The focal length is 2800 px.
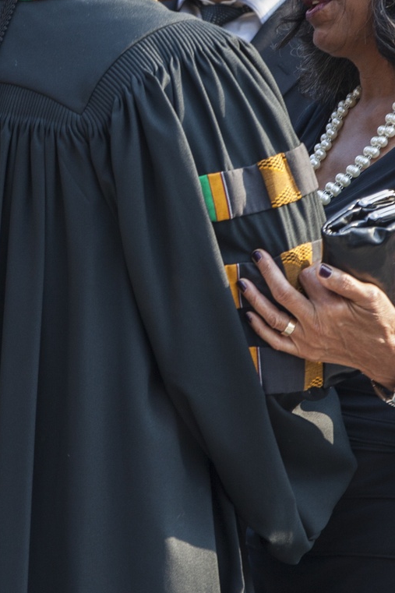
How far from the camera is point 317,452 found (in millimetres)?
4739

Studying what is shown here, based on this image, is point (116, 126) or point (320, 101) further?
point (320, 101)

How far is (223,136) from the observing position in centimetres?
445

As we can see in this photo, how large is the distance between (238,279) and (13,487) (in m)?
0.49

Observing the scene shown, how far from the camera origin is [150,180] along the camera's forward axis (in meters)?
4.34

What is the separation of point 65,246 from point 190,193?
238mm

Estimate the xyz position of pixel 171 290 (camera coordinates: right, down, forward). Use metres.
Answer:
(-0.04, -0.01, 4.35)

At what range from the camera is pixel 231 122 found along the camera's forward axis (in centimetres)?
446

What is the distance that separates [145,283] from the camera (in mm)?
4313

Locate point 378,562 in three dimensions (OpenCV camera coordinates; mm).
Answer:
(327, 480, 5086)

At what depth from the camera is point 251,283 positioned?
14.7ft

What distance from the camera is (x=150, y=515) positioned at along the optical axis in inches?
170

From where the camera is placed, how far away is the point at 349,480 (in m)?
4.93

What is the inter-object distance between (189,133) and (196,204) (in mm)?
132

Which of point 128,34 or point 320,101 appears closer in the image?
point 128,34

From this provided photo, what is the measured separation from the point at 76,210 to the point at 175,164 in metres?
0.18

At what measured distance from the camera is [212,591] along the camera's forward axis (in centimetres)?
443

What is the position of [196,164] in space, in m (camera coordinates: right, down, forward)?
(0.00, -0.21, 4.39)

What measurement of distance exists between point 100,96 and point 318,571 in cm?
126

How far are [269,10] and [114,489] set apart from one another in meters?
3.52

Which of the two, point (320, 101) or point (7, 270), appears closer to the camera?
point (7, 270)
